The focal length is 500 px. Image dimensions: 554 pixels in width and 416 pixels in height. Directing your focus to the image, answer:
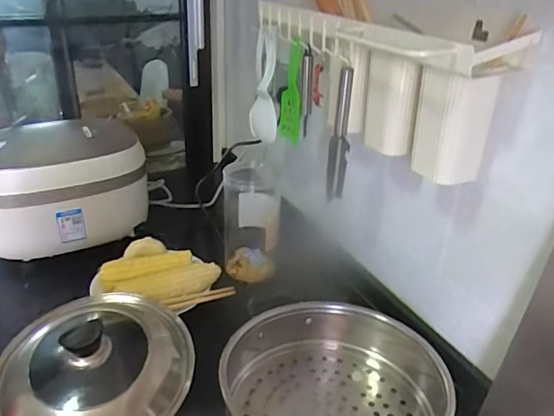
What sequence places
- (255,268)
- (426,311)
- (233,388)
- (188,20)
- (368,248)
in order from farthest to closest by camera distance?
(188,20) > (255,268) > (368,248) > (426,311) > (233,388)

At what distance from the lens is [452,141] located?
566 millimetres

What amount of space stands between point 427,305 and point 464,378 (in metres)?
0.11

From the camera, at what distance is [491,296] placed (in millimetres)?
666

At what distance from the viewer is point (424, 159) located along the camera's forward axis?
598mm

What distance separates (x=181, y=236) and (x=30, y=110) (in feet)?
3.03

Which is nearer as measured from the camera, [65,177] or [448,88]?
[448,88]

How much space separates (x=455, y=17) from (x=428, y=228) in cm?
27.5

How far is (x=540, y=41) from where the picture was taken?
53.6cm

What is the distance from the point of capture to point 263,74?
87.0 cm

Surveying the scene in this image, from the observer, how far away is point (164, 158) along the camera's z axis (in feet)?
6.63

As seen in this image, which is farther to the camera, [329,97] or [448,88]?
[329,97]

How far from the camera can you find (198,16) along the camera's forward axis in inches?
47.85

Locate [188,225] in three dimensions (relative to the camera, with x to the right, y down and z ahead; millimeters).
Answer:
(-189, 38, 1058)

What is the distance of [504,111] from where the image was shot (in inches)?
22.93

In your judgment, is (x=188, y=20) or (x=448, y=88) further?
(x=188, y=20)

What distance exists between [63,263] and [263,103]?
0.47 meters

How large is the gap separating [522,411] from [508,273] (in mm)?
162

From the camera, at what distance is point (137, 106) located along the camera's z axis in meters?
1.48

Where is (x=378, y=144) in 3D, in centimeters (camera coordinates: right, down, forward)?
(13.5, -8.5, 68.4)

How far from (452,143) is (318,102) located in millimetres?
254

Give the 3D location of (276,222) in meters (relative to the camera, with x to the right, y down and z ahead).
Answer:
(-0.002, 0.026, 0.913)

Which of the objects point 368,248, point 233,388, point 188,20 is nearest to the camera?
point 233,388
